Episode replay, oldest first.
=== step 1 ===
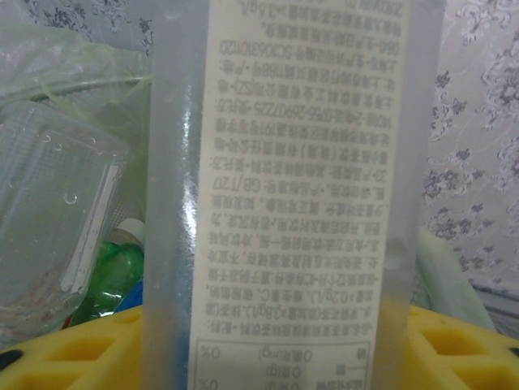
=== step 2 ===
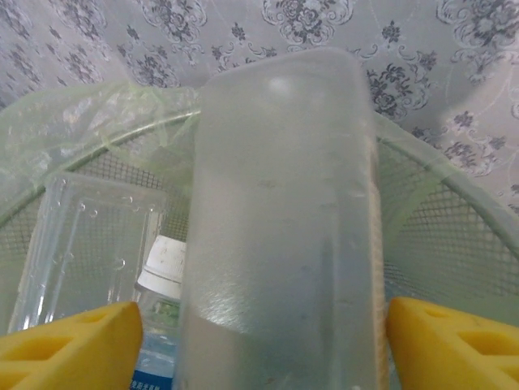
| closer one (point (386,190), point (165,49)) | point (386,190) |
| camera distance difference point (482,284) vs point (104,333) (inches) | 1.9 |
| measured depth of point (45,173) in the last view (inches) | 6.8 |
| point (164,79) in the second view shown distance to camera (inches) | 13.1 |
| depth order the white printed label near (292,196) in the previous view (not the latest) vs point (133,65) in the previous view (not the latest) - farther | point (133,65) in the previous view (not the latest) |
